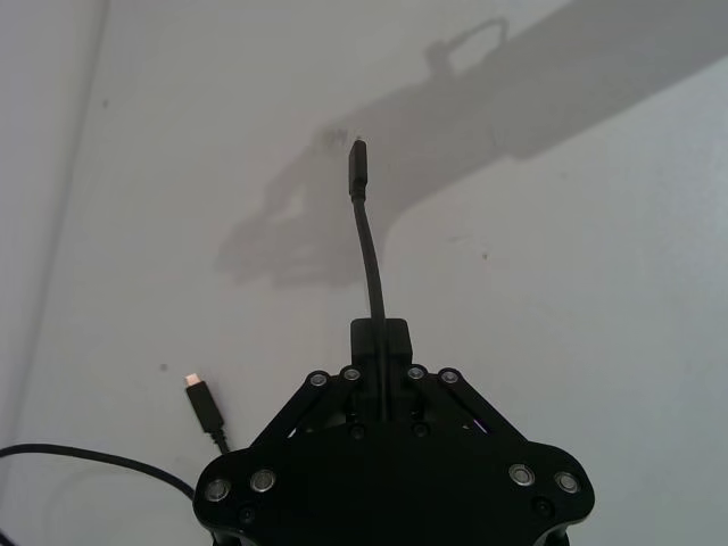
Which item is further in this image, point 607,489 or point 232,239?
point 232,239

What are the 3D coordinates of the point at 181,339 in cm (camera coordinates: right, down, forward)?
(-12.7, 5.0, 30.7)

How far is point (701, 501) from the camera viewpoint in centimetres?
19.7

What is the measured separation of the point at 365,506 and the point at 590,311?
7.03 inches

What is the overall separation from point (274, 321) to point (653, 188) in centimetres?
22.5

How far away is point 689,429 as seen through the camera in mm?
205

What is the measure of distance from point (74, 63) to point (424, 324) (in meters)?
0.51

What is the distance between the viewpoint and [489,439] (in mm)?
112

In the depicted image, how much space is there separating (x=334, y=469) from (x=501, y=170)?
0.675 ft

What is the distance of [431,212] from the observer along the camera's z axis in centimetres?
27.1

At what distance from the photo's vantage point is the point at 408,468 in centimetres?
10.5

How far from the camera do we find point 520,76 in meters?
0.26

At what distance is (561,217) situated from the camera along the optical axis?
0.24 m

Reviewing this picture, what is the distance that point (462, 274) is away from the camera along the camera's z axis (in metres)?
0.26

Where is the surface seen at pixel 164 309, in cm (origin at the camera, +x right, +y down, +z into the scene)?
(-14.5, 3.2, 32.2)

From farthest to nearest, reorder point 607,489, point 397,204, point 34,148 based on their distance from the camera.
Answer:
point 34,148 → point 397,204 → point 607,489

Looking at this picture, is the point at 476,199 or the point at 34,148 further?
the point at 34,148

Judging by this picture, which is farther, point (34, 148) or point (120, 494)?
point (34, 148)

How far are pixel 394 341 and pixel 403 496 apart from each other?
0.219ft

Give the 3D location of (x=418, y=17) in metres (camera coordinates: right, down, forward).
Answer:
(0.035, -0.167, 0.299)

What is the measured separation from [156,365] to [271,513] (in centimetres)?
24.8

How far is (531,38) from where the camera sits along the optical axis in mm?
265

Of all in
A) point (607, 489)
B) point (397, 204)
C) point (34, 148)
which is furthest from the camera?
point (34, 148)
